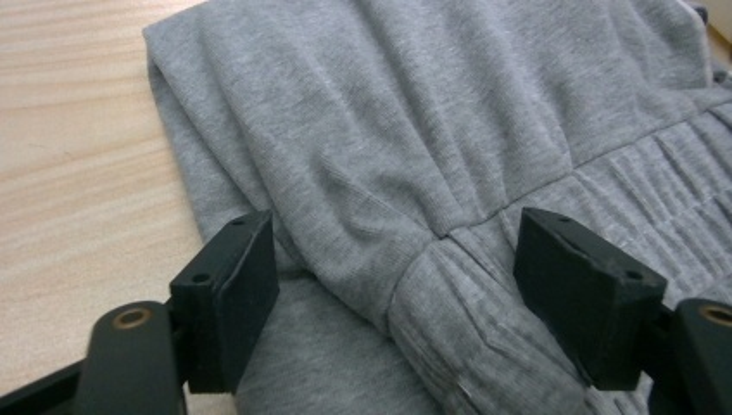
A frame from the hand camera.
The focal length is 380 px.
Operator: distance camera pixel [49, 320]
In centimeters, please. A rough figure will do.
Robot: Around 10 cm
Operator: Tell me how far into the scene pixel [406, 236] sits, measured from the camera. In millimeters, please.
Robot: Around 95 mm
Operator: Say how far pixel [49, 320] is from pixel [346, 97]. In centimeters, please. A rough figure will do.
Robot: Around 11 cm
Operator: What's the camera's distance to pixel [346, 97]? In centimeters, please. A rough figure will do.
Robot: Around 13 cm
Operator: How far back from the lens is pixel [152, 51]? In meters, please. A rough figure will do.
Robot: Around 0.14 m
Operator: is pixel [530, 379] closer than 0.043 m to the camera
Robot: No
